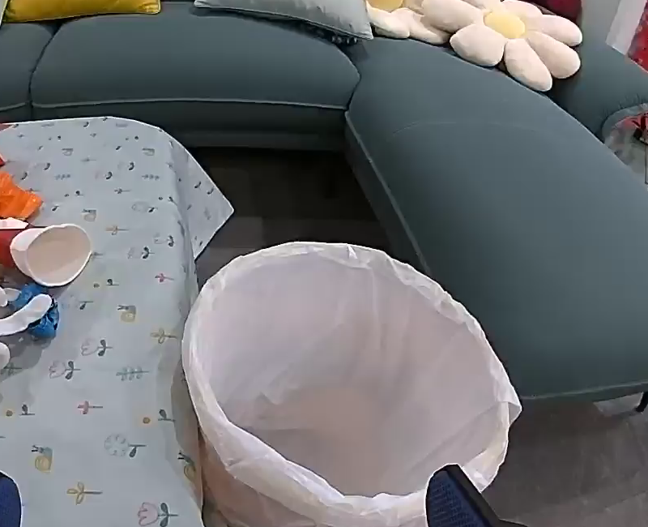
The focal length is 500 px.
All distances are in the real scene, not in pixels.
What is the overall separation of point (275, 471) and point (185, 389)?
3.87 inches

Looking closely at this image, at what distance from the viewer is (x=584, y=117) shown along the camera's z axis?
1310 mm

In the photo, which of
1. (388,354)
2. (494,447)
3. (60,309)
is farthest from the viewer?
(388,354)

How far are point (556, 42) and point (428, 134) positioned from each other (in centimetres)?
84.5

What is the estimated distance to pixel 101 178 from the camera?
1.606ft

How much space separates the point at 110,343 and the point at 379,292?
0.786 ft

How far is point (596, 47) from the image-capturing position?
1342mm

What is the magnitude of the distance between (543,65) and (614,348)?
1001 mm

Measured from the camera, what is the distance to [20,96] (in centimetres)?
85.4

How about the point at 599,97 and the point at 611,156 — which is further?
the point at 599,97

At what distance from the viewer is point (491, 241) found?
67.8cm

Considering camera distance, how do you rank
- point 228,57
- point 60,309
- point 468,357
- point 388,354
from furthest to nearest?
point 228,57, point 388,354, point 468,357, point 60,309

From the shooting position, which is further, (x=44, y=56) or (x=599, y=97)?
(x=599, y=97)

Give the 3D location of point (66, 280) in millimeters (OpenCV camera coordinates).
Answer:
(-206, 9, 369)

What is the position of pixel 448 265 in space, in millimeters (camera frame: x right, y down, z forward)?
(177, -1, 703)

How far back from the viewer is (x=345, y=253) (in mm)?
443

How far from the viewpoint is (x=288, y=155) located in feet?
4.82

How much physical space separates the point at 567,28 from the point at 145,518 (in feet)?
5.54

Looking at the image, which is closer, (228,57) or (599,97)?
(228,57)

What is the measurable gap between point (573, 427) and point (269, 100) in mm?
963

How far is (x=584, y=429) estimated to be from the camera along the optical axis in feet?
3.24

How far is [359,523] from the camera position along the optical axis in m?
0.26

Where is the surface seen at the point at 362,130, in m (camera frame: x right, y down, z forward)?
(0.084, -0.268, 0.998)
